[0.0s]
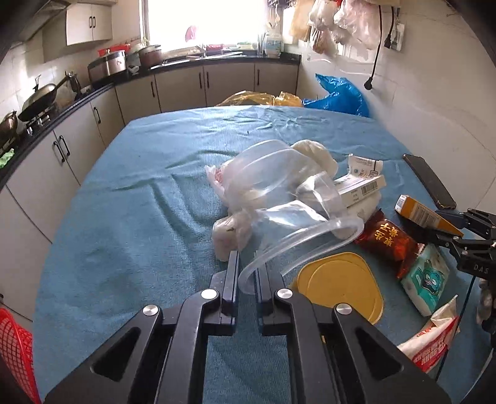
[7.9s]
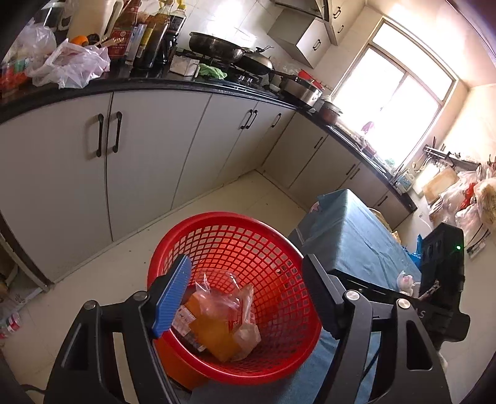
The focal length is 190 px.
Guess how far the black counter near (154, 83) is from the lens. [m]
The camera is 0.391 m from the black counter near (154, 83).
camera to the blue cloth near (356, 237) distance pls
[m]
I'd say 0.402 m.
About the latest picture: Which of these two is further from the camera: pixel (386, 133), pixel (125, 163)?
Pixel (386, 133) is the farther one.
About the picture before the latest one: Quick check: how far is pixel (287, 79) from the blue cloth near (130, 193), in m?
Around 1.437 m, point to point.
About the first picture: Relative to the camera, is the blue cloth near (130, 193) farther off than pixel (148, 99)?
No
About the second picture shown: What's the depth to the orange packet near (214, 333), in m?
Its depth is about 0.187 m.
